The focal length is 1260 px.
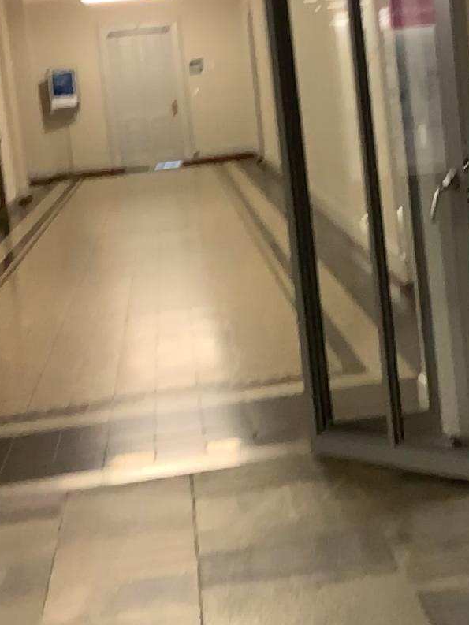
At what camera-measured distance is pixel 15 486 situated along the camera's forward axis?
485 centimetres

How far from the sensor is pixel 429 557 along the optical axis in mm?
3801

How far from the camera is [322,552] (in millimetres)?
3938

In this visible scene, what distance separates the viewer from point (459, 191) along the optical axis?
4.38 meters
